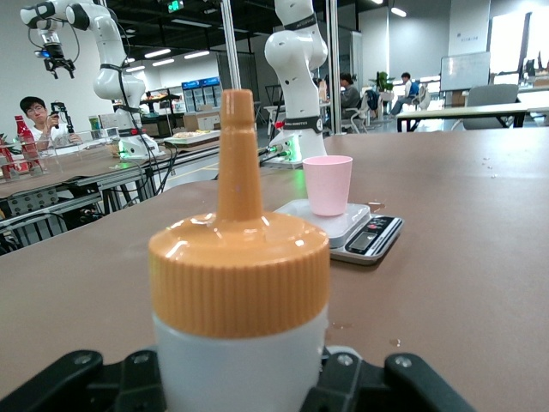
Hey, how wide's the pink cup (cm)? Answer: 6.4
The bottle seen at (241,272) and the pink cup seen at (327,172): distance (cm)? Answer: 41.3
